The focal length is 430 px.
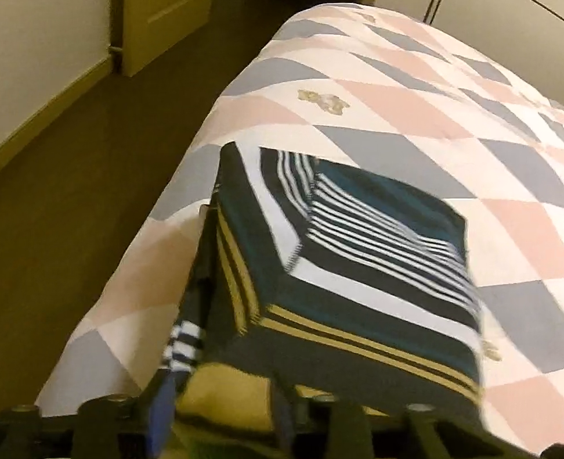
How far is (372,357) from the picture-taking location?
237mm

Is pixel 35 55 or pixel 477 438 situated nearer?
pixel 477 438

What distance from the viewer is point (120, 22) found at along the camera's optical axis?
1.449m

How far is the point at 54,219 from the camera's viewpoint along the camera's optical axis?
107.3 centimetres

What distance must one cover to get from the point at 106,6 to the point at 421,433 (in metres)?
1.706

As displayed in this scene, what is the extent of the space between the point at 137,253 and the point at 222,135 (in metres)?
0.207

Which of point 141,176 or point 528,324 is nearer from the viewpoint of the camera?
point 528,324

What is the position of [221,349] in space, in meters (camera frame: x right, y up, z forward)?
(-0.032, -0.065, 0.227)

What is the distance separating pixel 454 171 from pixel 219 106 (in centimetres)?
36.3

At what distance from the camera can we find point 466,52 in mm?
1078

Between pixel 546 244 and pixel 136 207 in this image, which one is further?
pixel 136 207

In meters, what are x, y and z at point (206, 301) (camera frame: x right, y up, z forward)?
(-0.047, -0.045, 0.266)

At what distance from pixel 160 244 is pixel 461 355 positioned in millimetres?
291

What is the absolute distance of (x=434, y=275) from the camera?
1.011 ft

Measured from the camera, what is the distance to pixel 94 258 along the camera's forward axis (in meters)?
1.033

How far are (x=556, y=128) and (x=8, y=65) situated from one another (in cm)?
151.2

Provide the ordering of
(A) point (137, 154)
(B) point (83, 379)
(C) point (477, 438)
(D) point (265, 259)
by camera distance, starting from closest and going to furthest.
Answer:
(C) point (477, 438) → (D) point (265, 259) → (B) point (83, 379) → (A) point (137, 154)

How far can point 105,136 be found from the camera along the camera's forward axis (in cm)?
134.2

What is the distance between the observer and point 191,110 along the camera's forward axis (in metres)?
1.543

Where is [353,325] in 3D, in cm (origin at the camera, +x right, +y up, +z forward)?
(4.3, -5.6, 25.0)

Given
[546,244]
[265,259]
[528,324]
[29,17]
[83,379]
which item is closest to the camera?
[265,259]

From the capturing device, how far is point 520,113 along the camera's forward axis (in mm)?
902

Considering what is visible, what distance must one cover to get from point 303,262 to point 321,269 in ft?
0.040
